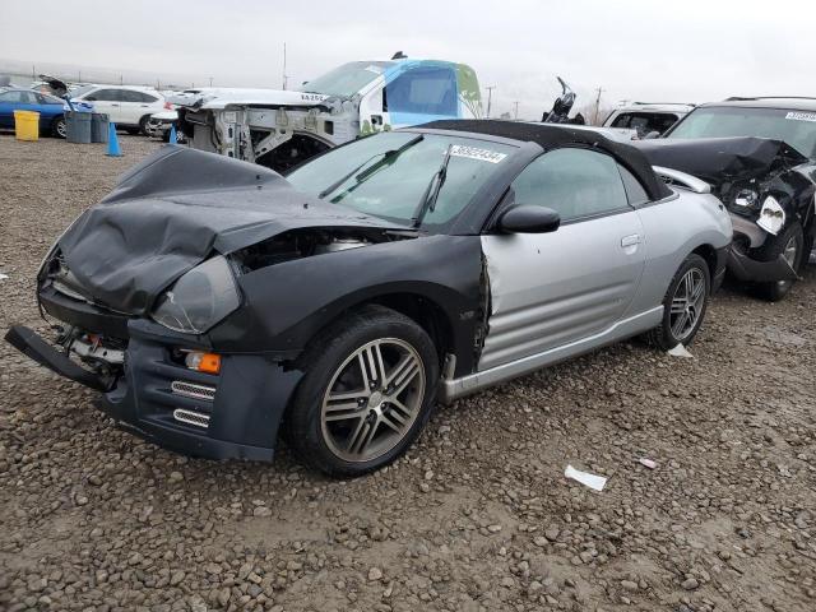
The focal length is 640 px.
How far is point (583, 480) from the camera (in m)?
2.912
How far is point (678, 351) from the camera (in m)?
4.512
